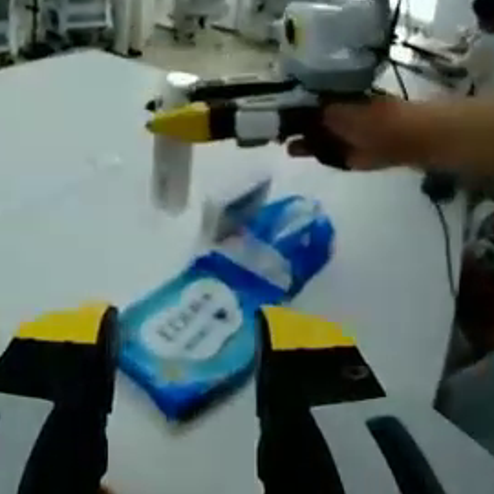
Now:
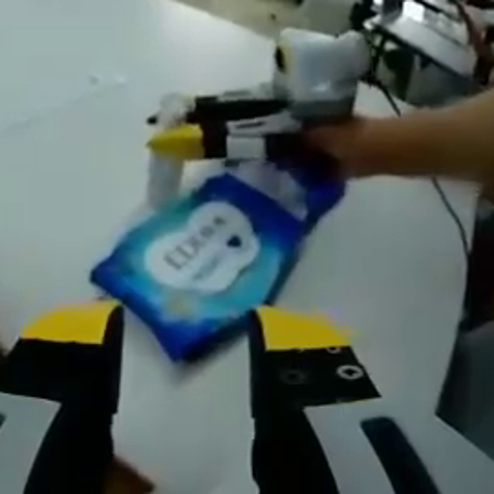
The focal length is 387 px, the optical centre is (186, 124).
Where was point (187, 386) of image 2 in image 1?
[181, 438]
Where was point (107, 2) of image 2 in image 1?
[104, 77]
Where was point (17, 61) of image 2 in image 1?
[20, 145]
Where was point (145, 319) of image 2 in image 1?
[142, 383]
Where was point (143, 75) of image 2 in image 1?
[138, 156]
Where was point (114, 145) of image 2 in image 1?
[113, 227]
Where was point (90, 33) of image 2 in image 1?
[87, 114]
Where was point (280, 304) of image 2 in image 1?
hidden
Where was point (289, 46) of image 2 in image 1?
moved
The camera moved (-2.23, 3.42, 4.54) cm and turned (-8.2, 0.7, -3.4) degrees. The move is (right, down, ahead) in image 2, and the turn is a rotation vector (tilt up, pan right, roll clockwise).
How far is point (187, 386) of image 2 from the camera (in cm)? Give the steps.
Match in image 1: (181, 438)
Lens distortion: too large to triangulate
Estimated depth ≈ 24.6 cm
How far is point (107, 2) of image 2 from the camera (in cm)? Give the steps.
Match in image 1: (104, 77)
Lens distortion: too large to triangulate
Estimated depth ≈ 95.9 cm
